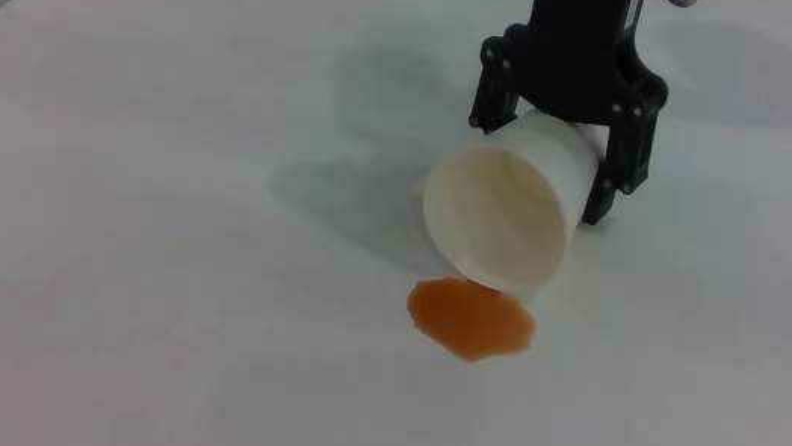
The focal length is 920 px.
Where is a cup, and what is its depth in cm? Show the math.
Location: (501, 218)
Edge pixels: (470, 279), (540, 113)
Apparent size = √((540 - 470)² + (279 - 113)²) = 180 px
Physical size ≈ 8.5 cm
Distance = focal length × physical size / apparent size = 920 × 8.5 / 180 = 43.4 cm
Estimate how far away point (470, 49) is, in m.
0.594
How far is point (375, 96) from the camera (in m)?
0.541
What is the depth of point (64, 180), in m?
0.455
